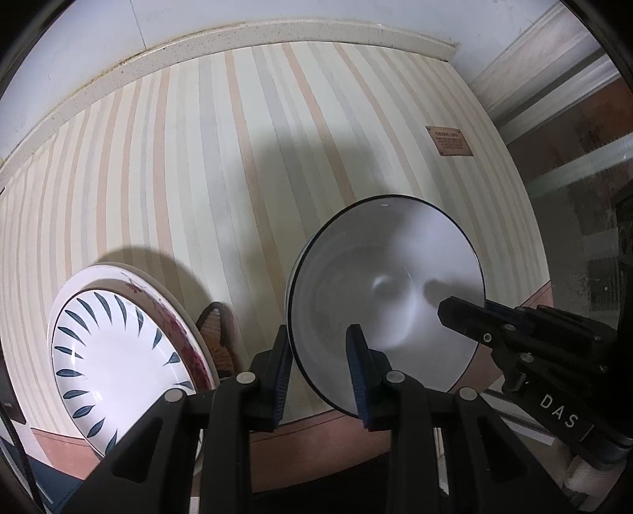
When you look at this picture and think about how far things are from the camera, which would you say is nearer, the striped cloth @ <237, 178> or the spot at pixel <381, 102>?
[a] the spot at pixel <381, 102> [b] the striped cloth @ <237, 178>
[b]
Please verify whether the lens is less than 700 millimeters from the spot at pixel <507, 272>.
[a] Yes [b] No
[a]
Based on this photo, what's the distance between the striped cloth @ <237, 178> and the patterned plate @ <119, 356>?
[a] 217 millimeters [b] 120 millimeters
[a]
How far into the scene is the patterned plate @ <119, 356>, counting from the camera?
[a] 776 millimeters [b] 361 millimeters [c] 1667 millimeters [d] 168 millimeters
[d]
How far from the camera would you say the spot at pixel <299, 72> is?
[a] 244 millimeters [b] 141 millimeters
[a]
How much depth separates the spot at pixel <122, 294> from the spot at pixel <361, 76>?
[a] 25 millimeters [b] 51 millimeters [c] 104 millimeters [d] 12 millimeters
[c]
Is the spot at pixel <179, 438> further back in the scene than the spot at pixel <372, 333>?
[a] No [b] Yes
[a]
